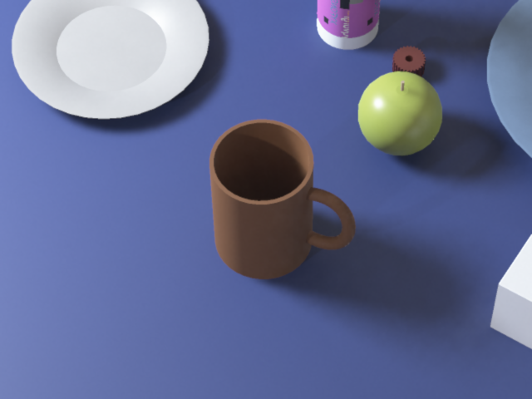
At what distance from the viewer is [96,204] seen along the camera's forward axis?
1.312 meters

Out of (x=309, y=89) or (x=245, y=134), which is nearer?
(x=245, y=134)

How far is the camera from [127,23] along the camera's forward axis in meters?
1.409

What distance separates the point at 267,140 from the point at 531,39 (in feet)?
0.894

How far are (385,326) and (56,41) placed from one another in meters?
0.379

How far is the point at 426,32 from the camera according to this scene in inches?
55.29

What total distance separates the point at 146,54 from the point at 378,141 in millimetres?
219

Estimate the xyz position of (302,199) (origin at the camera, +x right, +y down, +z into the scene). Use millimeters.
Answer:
(26, 0, 1207)

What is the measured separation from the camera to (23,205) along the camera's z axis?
131.2cm

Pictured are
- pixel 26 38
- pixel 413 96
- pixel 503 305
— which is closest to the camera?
pixel 503 305

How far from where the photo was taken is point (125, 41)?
139.8cm

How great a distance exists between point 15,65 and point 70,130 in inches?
2.94

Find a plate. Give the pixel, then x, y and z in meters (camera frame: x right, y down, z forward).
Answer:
[109, 53], at (-0.130, -0.121, 1.391)

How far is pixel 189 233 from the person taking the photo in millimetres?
1296

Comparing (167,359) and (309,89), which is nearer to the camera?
(167,359)

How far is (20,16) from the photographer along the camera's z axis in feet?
4.596

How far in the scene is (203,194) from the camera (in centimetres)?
131.6

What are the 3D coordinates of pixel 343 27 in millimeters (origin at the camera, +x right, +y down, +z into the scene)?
(64, -140, 1372)
